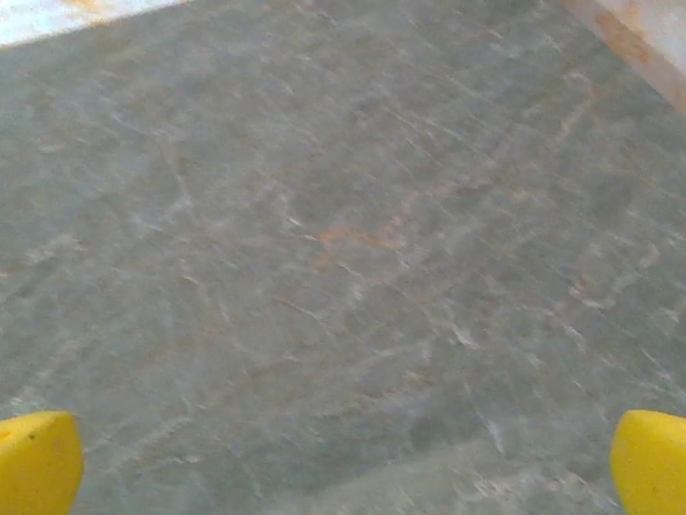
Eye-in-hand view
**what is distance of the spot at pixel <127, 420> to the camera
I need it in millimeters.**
Close to 220 mm.

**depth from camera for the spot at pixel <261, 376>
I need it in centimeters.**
Roughly 22.5 cm.

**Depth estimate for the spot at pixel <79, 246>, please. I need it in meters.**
I'd say 0.275 m.

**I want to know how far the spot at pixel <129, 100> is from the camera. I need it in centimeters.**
34.1 cm, roughly.

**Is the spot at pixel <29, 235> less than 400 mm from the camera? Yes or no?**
Yes.

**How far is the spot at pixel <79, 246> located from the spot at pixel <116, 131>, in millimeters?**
Best guess: 87 mm.

